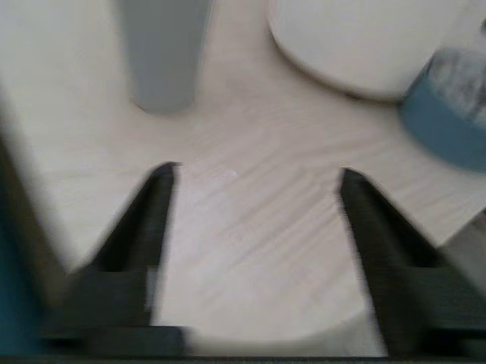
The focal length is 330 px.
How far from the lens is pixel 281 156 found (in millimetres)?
289

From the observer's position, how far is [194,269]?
221 millimetres

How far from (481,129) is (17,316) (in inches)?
23.09

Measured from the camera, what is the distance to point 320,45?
33.6cm

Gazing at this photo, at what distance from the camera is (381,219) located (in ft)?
0.345

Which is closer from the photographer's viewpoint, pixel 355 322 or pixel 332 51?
pixel 355 322

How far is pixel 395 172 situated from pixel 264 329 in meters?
0.185

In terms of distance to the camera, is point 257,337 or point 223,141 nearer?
point 257,337

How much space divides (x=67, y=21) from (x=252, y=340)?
402mm

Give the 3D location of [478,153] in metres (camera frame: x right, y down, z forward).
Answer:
(0.212, -0.026, 0.304)

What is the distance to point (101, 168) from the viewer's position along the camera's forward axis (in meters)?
0.256

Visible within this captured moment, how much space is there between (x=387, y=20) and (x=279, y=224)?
206 mm

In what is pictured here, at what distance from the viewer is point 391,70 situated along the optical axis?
32.9 centimetres

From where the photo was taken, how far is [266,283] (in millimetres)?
223

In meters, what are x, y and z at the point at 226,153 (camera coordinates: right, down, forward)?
(-0.014, -0.025, 0.283)

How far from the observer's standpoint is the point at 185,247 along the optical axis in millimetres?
229
